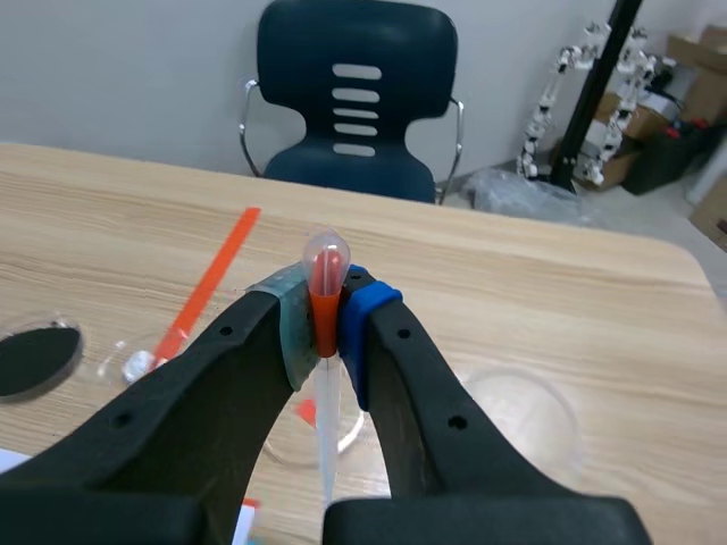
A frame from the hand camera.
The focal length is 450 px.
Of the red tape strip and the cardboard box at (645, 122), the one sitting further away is the cardboard box.
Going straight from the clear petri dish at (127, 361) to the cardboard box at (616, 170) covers 1875 mm.
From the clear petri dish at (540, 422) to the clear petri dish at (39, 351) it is 431 mm.
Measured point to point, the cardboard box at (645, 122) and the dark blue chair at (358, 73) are 1275 mm apart.
